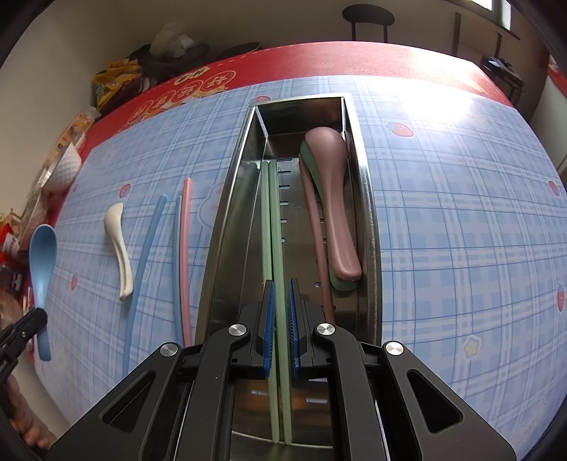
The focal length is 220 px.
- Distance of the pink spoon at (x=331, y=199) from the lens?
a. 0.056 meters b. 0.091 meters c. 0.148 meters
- c. 0.148 meters
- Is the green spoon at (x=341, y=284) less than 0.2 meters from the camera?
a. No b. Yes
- b. Yes
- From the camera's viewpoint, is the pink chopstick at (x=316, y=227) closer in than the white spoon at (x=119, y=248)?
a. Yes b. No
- a. Yes
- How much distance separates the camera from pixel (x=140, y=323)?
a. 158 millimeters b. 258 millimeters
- a. 158 millimeters
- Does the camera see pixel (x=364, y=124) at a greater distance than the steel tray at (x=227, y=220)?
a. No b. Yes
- b. Yes
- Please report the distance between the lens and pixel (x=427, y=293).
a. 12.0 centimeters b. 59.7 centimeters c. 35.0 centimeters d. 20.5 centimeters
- a. 12.0 centimeters
